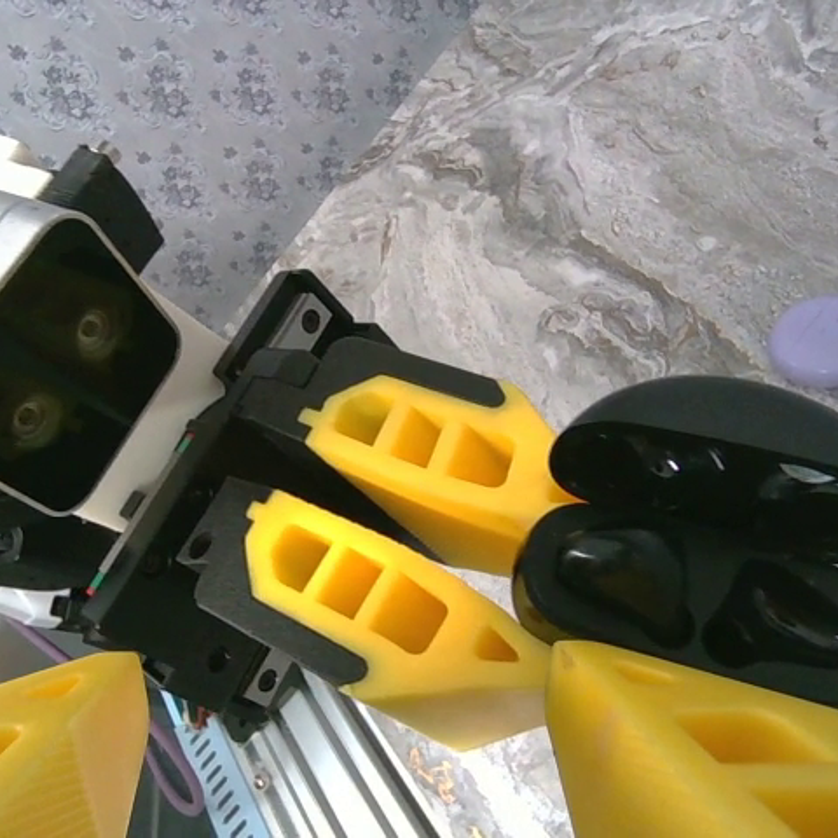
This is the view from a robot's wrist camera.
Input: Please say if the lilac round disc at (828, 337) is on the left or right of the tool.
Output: Right
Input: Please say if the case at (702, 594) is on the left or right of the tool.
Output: Right
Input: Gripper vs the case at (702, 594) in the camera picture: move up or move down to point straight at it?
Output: Up
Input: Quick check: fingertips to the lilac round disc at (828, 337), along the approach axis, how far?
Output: 10.1 inches
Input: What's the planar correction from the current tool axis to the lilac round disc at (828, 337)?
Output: 9.7 inches to the right, 1.6 inches down
